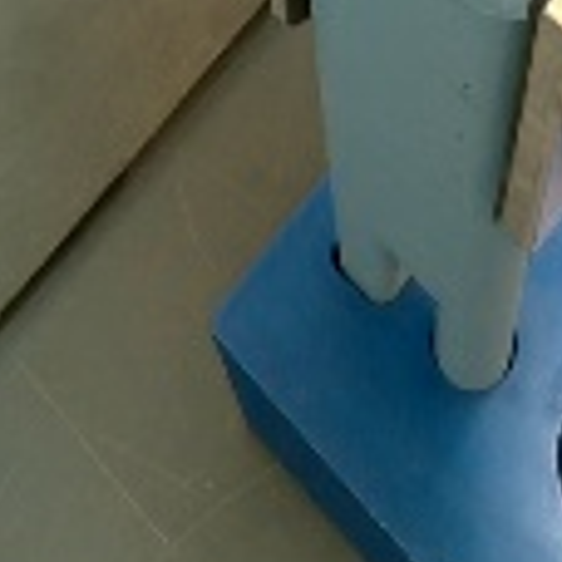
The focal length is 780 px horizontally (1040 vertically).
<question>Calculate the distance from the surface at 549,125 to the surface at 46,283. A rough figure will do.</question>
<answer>~0.22 m</answer>
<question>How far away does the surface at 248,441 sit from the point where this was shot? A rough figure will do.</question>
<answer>About 0.26 m from the camera.</answer>
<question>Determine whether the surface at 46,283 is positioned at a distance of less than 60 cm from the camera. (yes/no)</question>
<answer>yes</answer>
